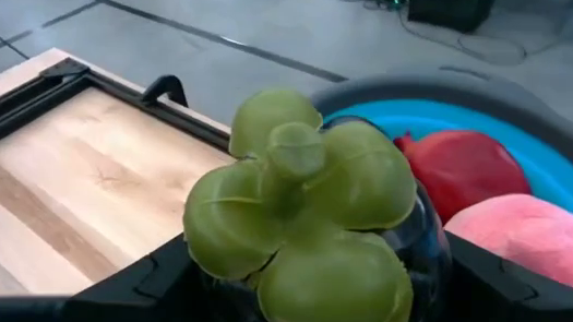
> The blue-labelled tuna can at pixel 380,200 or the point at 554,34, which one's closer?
I can't see the blue-labelled tuna can here.
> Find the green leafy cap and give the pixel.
301,202
